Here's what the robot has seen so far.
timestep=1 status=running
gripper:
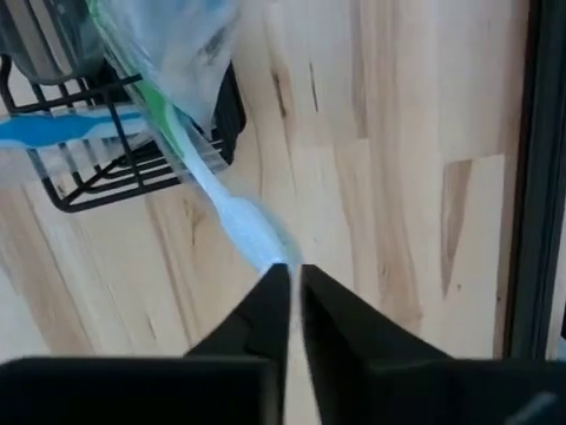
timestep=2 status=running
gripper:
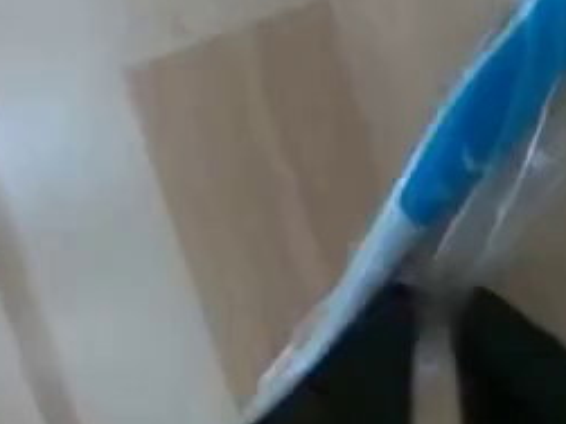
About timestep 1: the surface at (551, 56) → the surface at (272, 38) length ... 15.5cm.
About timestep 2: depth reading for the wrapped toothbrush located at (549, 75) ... 8.2cm.
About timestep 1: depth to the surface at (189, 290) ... 27.9cm.
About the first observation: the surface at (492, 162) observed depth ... 25.9cm.
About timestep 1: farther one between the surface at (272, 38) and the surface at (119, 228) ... The surface at (119, 228).
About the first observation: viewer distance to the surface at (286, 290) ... 8.6cm.
